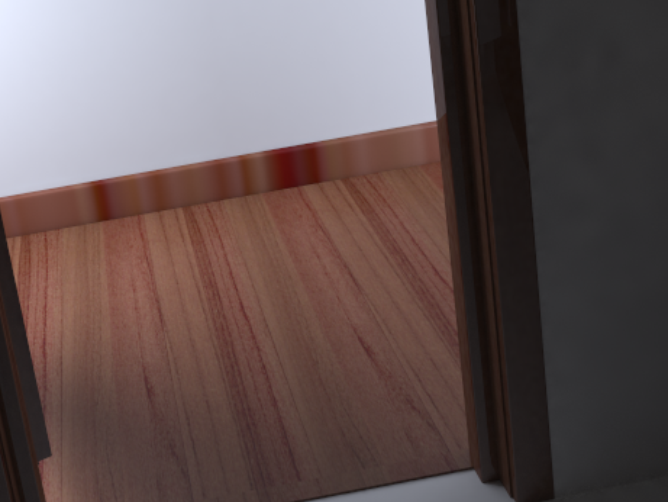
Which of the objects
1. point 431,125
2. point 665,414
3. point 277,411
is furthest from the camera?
point 431,125

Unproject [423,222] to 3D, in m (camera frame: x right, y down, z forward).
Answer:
(0.21, -0.07, 3.12)

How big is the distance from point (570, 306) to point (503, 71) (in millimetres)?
379

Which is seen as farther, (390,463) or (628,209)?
(390,463)

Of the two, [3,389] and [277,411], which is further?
[277,411]

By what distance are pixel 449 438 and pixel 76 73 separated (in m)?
1.53

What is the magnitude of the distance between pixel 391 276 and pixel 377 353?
353mm

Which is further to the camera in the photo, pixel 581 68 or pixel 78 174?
pixel 78 174

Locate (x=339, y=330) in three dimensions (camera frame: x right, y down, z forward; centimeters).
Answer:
(1, 16, 265)

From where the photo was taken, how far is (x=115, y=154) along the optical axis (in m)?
3.35

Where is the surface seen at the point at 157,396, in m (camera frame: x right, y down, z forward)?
(-0.34, 0.28, 2.47)

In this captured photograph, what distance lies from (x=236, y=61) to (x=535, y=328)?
5.26 ft

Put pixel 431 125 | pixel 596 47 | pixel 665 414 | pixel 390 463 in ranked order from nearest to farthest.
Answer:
pixel 596 47 < pixel 665 414 < pixel 390 463 < pixel 431 125

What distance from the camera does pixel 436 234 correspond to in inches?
120

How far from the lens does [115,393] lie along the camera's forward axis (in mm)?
2498

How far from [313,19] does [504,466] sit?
5.24ft

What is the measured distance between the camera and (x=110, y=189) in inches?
132

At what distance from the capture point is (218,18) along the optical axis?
3268 mm

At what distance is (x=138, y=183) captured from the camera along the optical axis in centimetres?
336

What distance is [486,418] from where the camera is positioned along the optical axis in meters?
2.07

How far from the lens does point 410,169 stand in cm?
348

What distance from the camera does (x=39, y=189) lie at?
11.0 feet

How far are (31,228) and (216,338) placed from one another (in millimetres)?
910
